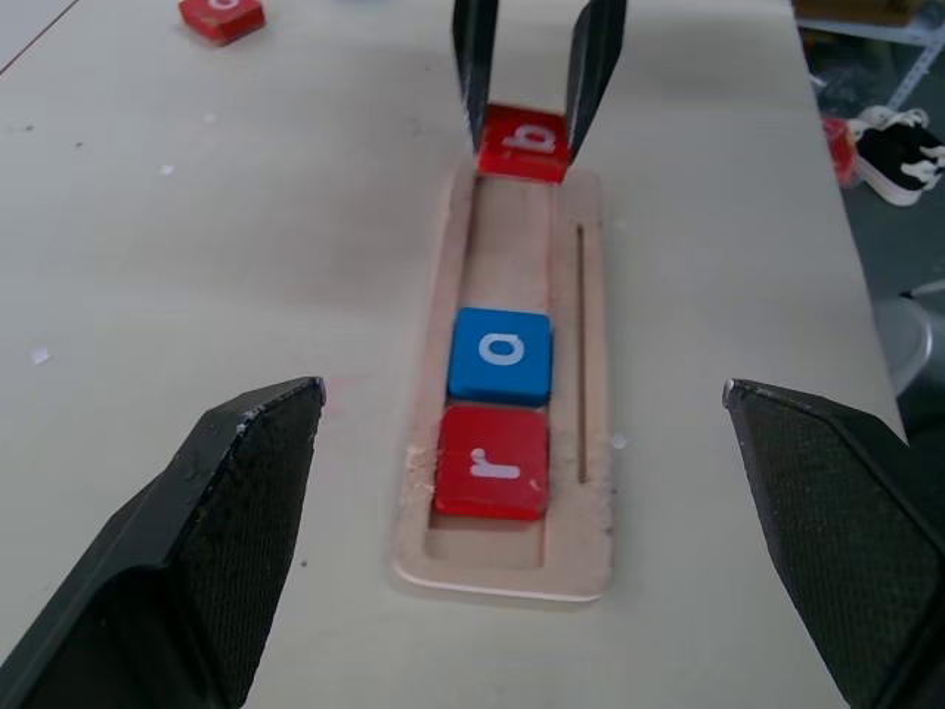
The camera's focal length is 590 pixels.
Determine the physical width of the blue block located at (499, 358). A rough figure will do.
3 cm
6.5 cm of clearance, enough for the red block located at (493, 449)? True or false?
true
